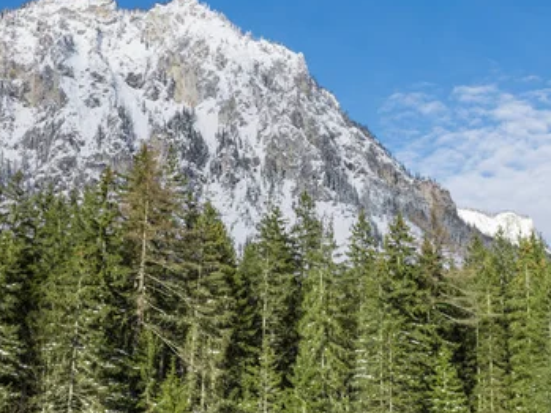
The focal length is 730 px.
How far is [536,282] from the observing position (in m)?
55.4

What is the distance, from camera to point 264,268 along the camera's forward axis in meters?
47.9

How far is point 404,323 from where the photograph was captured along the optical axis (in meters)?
44.0

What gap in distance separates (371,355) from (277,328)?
26.7 feet

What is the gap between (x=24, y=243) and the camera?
4613cm

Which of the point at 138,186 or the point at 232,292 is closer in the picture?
the point at 138,186

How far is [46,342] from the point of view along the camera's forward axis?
40078 millimetres

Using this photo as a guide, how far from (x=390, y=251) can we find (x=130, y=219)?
51.9 feet

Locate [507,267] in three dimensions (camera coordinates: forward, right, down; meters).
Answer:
(62.23, 20.16, 5.32)

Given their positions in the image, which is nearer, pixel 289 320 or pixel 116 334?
pixel 116 334

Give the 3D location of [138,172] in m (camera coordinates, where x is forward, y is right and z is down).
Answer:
(39.23, -7.09, -1.77)

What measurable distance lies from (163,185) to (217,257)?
605 cm

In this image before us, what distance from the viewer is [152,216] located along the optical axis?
3935cm

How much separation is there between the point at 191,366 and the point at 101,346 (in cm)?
490

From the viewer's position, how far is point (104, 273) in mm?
37884

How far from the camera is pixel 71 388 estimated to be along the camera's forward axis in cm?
3529

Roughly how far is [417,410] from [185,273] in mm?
15721

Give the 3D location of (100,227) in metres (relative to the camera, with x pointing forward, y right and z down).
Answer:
(39.39, -9.03, 1.10)

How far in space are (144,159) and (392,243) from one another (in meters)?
16.0

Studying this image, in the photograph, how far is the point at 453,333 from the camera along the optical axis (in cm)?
4994

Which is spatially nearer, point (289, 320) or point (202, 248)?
point (202, 248)
